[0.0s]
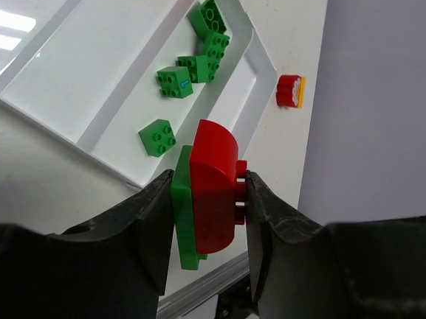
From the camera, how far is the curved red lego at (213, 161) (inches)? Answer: Roughly 4.7 inches.
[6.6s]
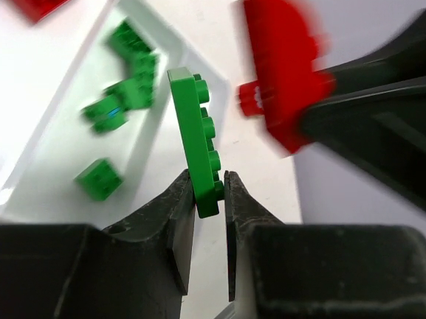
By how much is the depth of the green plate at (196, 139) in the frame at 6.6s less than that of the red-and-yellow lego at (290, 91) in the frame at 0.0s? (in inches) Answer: 17.2 inches.
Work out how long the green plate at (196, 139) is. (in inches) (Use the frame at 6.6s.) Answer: Roughly 2.7 inches.
